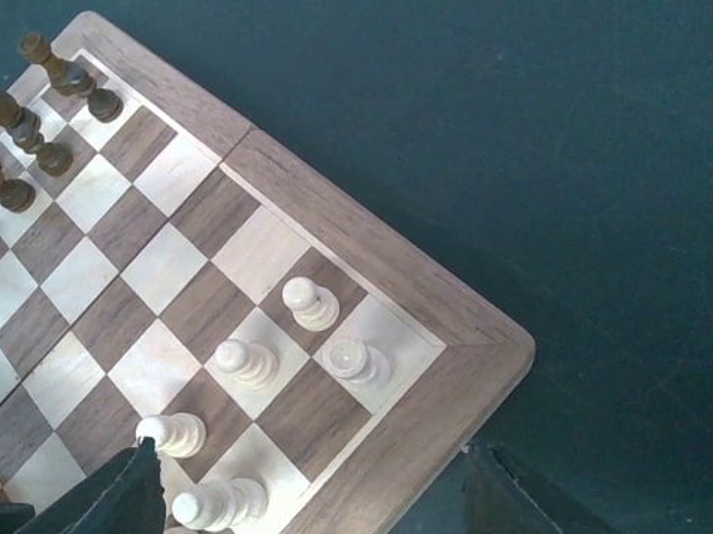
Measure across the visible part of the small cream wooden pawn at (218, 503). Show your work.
Real size ≈ 1.4 cm
Opposite edges: (212, 482), (226, 526)
Apparent size = √((226 − 212)² + (526 − 482)²) = 46 px
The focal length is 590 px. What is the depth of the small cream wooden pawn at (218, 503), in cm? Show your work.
Depth = focal length × real size / apparent size = 590 × 1.4 / 46 = 18.0 cm
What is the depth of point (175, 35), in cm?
31.9
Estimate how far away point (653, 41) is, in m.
0.231
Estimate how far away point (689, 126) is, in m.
0.216
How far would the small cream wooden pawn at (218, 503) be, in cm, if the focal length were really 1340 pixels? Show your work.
Depth = focal length × real size / apparent size = 1340 × 1.4 / 46 = 40.8 cm
